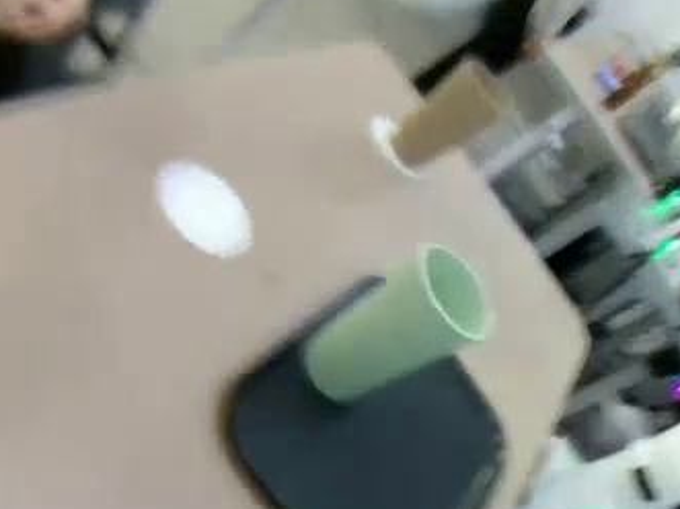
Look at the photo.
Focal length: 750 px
(1) Can you estimate how wide the bare coaster actually is? Reply in plain English.
Solution: The estimated width of the bare coaster is 112 mm.
(2) What is the distance between the camera and the bare coaster? Reply in plain English.
Solution: The camera sees the bare coaster at a depth of 684 mm.
